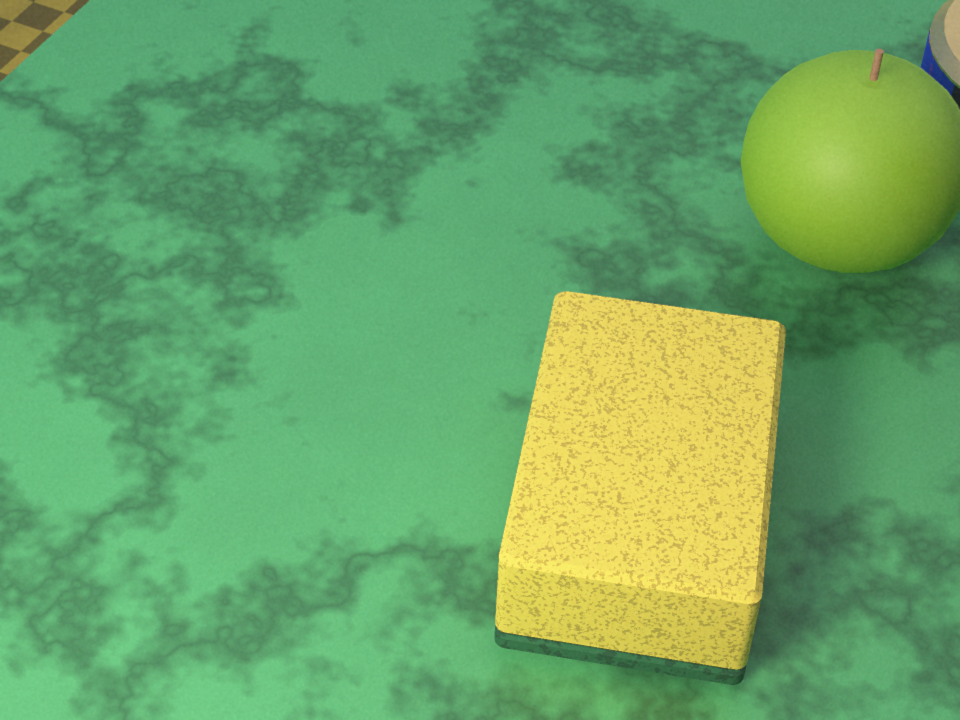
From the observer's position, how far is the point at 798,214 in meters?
0.580

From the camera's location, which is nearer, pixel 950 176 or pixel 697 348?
pixel 697 348

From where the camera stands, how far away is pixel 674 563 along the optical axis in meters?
0.481

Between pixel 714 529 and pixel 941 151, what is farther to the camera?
pixel 941 151

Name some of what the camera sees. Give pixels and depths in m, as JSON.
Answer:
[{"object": "sponge", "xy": [643, 489], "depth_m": 0.498}]

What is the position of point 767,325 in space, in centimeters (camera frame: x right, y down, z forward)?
(8.2, -1.0, 54.2)

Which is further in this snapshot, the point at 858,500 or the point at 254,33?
the point at 254,33

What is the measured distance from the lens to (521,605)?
0.492 meters

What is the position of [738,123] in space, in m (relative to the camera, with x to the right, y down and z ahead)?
(0.090, -0.083, 0.667)

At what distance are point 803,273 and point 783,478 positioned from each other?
0.292 ft

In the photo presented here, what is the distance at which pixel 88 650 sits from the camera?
1.650ft

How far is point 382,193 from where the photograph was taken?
635mm

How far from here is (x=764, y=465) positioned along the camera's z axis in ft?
1.656

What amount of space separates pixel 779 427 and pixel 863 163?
3.24 inches

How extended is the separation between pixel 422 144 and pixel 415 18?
7.3cm

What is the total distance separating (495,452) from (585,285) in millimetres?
77

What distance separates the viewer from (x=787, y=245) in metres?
0.596

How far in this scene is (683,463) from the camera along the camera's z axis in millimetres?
504
